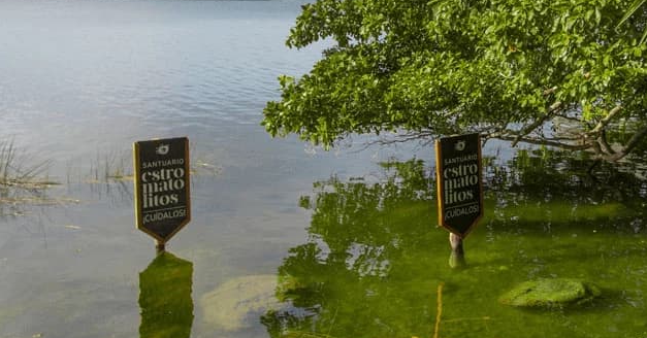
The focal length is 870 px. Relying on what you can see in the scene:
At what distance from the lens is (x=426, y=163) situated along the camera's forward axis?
17.6 m

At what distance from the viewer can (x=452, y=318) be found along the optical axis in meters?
8.56

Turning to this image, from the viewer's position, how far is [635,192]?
13.9 metres

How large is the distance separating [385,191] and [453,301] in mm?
6140

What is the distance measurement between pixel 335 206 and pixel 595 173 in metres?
4.86

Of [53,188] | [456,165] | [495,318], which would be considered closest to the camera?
[495,318]

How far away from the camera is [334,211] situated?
13.8 meters

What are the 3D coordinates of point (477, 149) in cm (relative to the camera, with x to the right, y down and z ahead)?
(188, -23, 1051)

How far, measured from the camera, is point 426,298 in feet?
30.3

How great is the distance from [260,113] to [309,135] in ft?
41.2

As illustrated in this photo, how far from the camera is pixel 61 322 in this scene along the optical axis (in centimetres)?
899

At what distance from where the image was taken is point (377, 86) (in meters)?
12.5

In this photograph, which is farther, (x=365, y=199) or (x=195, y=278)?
(x=365, y=199)

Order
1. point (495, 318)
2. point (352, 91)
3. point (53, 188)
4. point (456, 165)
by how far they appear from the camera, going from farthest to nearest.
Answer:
1. point (53, 188)
2. point (352, 91)
3. point (456, 165)
4. point (495, 318)

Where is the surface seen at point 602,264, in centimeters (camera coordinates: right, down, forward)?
(337, 116, 1027)

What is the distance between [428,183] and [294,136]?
6.82 meters

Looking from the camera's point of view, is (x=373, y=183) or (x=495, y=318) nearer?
(x=495, y=318)

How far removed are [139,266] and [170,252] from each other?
23.4 inches

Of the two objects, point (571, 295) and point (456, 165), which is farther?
point (456, 165)

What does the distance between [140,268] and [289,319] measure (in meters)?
2.86

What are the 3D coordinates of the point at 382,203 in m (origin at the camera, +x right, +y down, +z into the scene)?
(0.97, 0.57, 14.25)

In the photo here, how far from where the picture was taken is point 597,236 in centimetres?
1155

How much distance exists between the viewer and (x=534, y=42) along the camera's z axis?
10.7m
